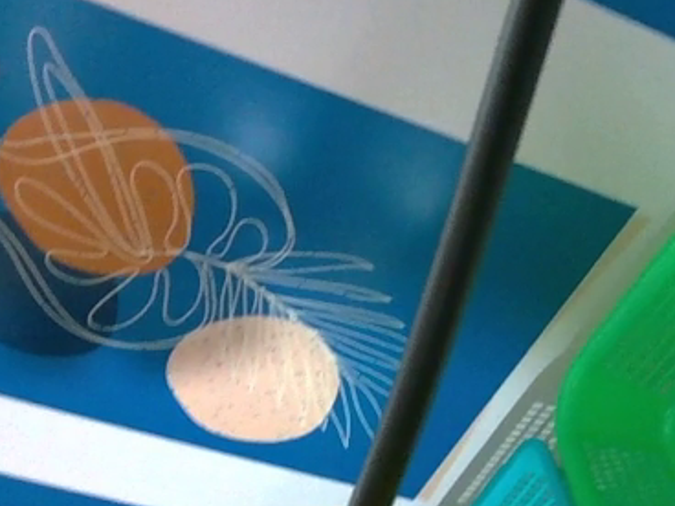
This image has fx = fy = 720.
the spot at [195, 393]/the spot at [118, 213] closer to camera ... the spot at [118, 213]
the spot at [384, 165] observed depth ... 56.8 cm
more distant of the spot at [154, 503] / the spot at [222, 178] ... the spot at [154, 503]
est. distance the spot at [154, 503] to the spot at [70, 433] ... 13.8 cm
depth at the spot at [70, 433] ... 73.5 cm
